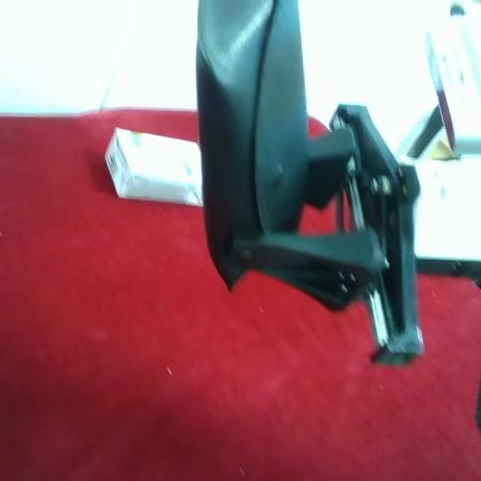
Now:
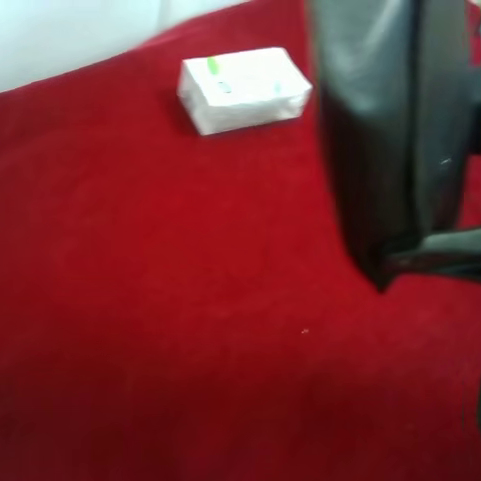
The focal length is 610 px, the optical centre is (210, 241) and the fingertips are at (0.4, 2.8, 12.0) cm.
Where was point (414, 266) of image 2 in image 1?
[254, 260]
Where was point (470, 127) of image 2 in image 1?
[305, 175]
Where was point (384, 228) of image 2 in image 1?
[236, 219]
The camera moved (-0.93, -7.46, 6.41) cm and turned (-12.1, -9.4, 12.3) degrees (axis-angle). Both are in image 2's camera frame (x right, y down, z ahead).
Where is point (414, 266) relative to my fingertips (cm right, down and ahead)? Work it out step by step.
In image 1: (254, 260)
Lens distortion: small
Corrected for the turn = (254, 260) rotated by (12.1, 9.4, -12.3) degrees = (347, 108)
Shift in y = 108 - 266 = -158 px
Pixels from centre = 108 - 241 = -133 px
Depth = (focal length * move down - pixels from centre * move ahead) / shift = (610 * (-7.46) - (-133) * 6.41) / (-158) = (-4550.6 - (-852.53)) / (-158) = -3698.07 / (-158) = 23.4 cm
Right of the camera = (x - centre x) * depth / focal length = (414 - 210) * 23.4 / 610 = 7.8 cm
Down from the camera = (y - centre y) * depth / focal length = (266 - 241) * 23.4 / 610 = 1.0 cm
From the fingertips = (right, down, depth) - fingertips = (7.8, 1.0, 23.4) - (0.4, 2.8, 12.0) = (7.4, -1.8, 11.4) cm
Would the fingertips close on that exact spot? no
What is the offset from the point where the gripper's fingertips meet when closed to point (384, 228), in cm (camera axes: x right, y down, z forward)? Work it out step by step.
In image 1: (236, 219)
Lens distortion: small
Corrected for the turn = (236, 219) rotated by (12.1, 9.4, -12.3) degrees = (320, 69)
Shift in y = 69 - 228 = -159 px
Pixels from centre = 69 - 241 = -172 px
Depth = (focal length * move down - pixels from centre * move ahead) / shift = (610 * (-7.46) - (-172) * 6.41) / (-159) = (-4550.6 - (-1102.52)) / (-159) = -3448.08 / (-159) = 21.7 cm
Right of the camera = (x - centre x) * depth / focal length = (384 - 210) * 21.7 / 610 = 6.2 cm
Down from the camera = (y - centre y) * depth / focal length = (228 - 241) * 21.7 / 610 = -0.5 cm
From the fingertips = (right, down, depth) - fingertips = (6.2, -0.5, 21.7) - (0.4, 2.8, 12.0) = (5.8, -3.3, 9.7) cm
Would the fingertips close on that exact spot? no
